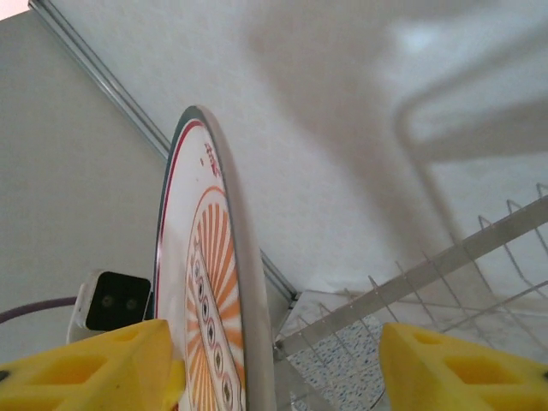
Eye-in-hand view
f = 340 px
Prompt: What's the range from the camera to the point at x=128, y=56?
A: 110 cm B: 65 cm C: 39 cm
Response: B

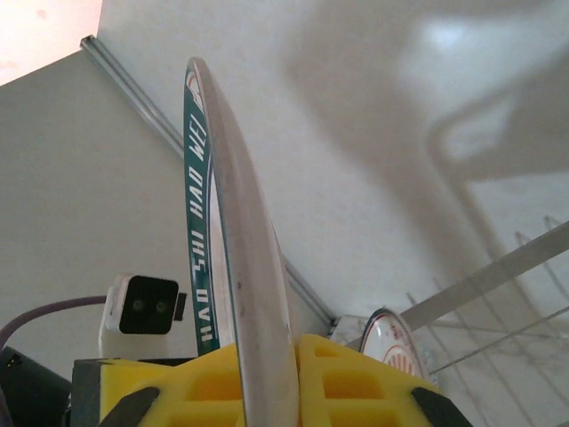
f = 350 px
Prompt: What's the range from the camera to the point at x=326, y=382?
A: 7 cm B: 11 cm
Response: A

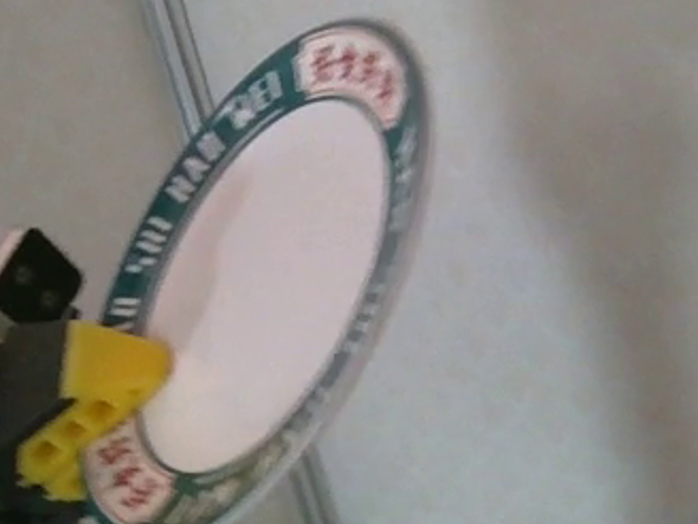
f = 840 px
Prompt: What's the range from the camera to the point at x=267, y=199?
A: 30 cm B: 18 cm
Response: A

